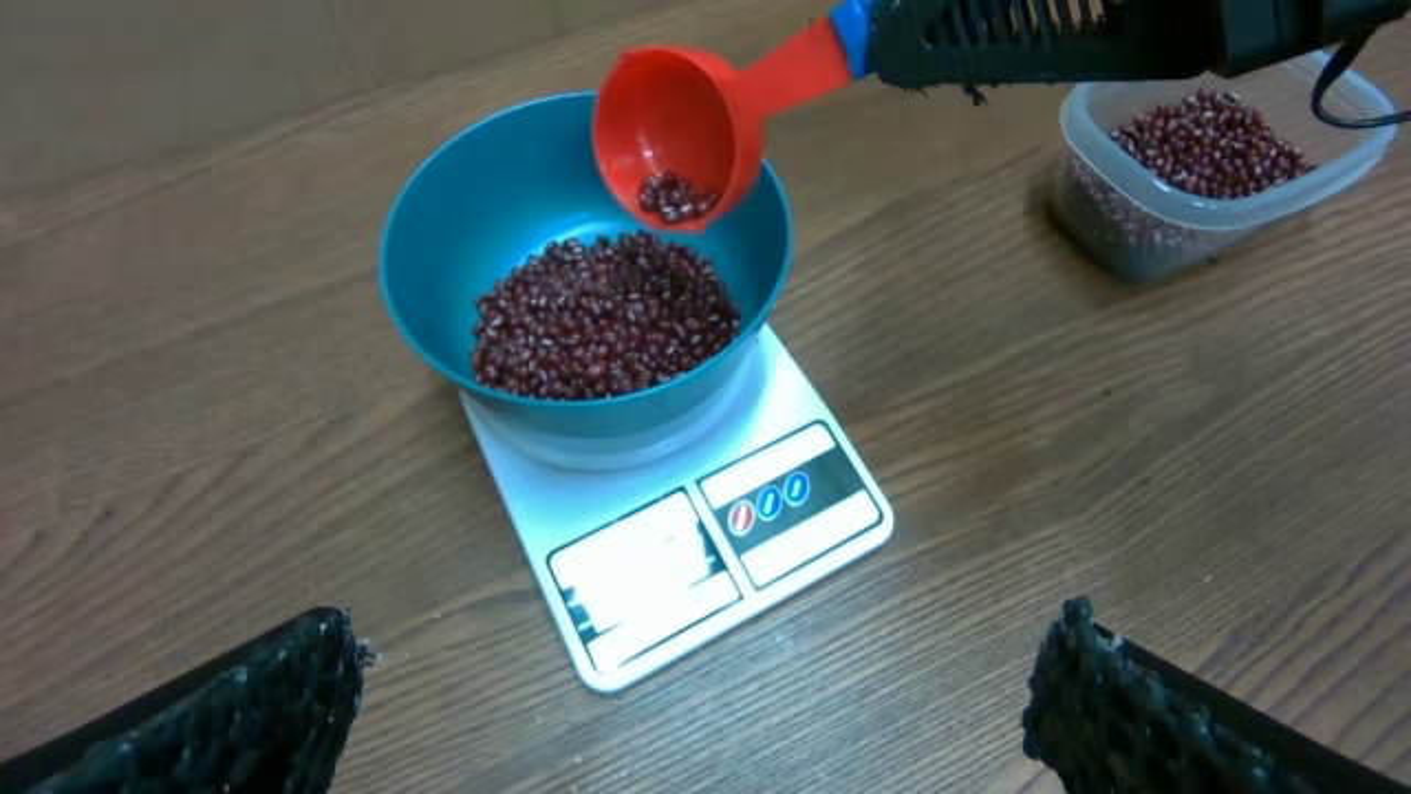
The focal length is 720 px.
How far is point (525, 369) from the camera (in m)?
0.31
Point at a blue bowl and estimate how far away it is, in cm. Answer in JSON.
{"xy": [508, 190], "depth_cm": 34.7}
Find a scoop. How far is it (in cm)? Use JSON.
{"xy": [684, 111], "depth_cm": 25.8}
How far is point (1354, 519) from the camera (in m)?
0.33
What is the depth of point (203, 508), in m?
0.34
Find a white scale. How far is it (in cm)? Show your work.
Location: (688, 519)
Endpoints: (526, 550), (827, 409)
Size in the image = √((827 - 526)² + (550 - 409)²) = 332 px
Actual size ≈ 15.1 cm
Depth = focal length × actual size / size in the image = 720 × 15.1 / 332 = 32.7 cm
